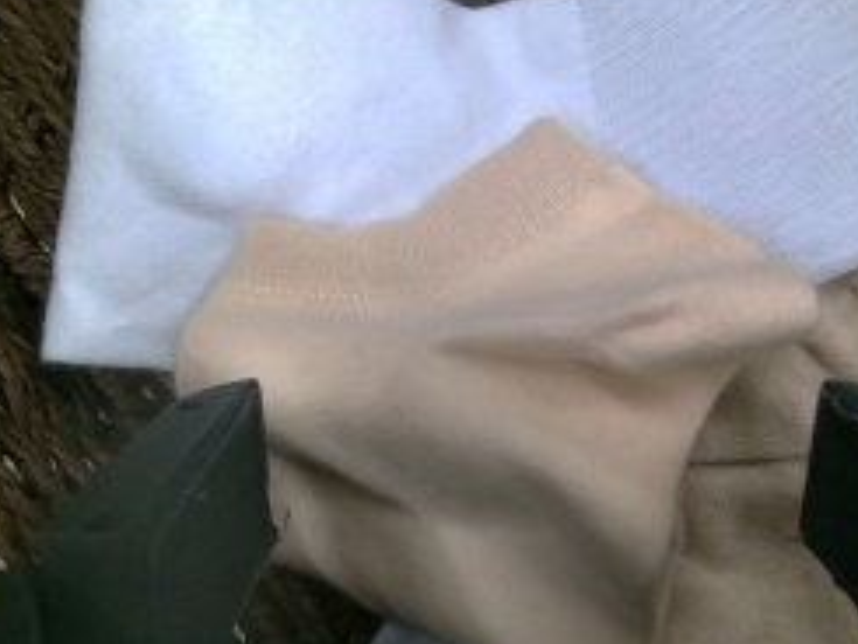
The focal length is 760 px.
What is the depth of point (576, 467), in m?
0.11
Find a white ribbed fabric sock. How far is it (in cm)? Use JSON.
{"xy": [849, 99], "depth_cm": 11.4}
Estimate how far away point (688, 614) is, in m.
0.13
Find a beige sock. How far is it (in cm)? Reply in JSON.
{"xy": [492, 344], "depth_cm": 11.0}
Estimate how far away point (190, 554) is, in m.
0.07
